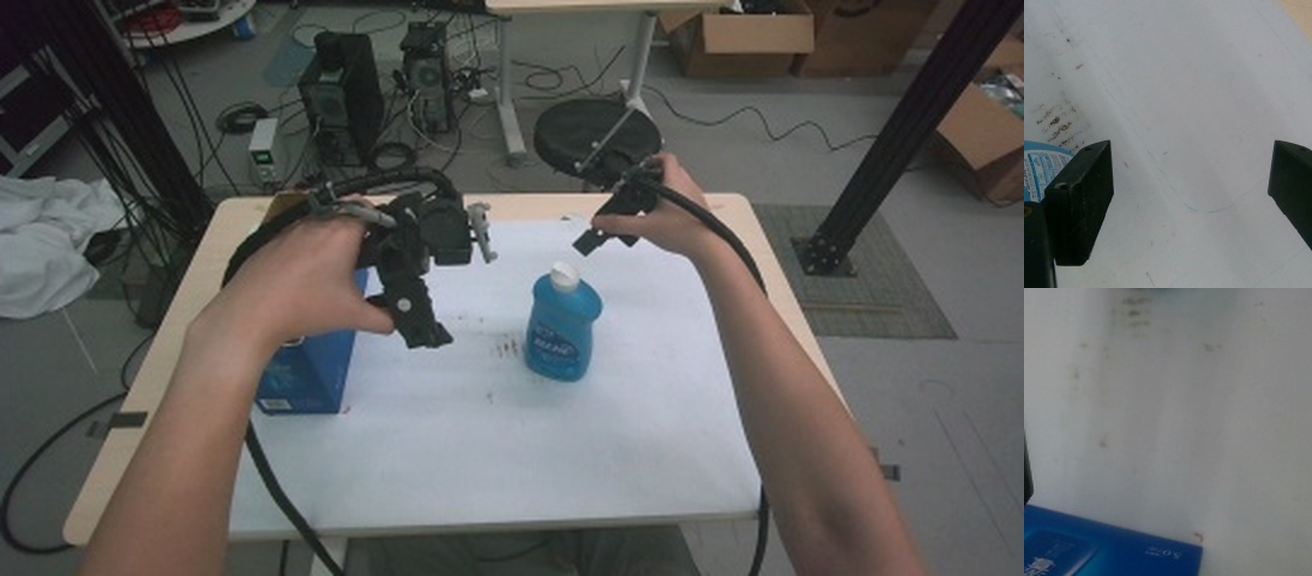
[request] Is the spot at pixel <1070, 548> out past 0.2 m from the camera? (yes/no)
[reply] yes
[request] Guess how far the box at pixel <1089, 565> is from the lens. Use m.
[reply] 0.298
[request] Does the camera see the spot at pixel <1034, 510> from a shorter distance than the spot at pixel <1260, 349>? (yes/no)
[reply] no
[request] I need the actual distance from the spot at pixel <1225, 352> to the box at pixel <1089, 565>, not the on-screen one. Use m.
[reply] 0.225
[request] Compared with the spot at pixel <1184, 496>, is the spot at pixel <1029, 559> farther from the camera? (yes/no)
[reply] no
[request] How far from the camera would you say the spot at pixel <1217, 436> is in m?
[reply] 0.332
